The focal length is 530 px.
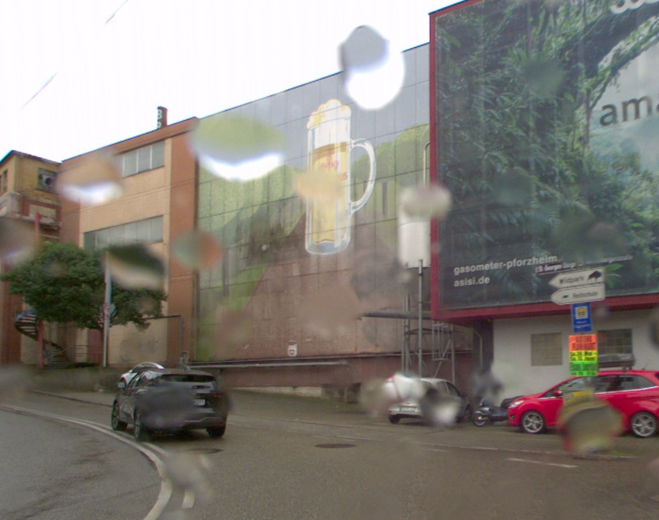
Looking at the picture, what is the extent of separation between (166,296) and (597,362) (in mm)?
26368

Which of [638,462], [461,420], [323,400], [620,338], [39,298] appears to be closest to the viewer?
[638,462]

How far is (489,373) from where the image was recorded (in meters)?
15.9

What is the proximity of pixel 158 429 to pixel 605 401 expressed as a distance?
404 inches

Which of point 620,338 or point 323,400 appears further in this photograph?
point 323,400

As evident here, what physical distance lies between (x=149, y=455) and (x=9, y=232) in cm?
4081

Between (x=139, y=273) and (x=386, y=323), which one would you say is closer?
(x=386, y=323)

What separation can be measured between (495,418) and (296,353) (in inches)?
691

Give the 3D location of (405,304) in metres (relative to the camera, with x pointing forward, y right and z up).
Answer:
(24.83, 3.59, -2.05)

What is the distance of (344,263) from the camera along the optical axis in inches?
1179

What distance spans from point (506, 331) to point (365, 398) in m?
13.0

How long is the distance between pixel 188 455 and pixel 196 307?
2774 cm

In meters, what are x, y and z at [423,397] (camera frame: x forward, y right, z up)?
(15.80, 2.87, -4.14)

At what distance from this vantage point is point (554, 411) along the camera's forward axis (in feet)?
40.9

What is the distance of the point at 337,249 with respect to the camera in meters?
30.5

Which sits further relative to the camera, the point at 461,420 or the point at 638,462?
the point at 461,420

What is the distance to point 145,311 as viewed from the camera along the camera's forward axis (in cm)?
3361

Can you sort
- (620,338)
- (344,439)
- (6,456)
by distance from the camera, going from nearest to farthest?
1. (6,456)
2. (344,439)
3. (620,338)

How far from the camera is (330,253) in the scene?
30.8 m

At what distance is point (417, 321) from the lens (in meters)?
26.5

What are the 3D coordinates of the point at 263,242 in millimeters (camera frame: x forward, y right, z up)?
(33723, -3545, 848)

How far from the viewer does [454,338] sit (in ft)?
81.0

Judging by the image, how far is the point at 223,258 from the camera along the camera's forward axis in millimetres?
36004
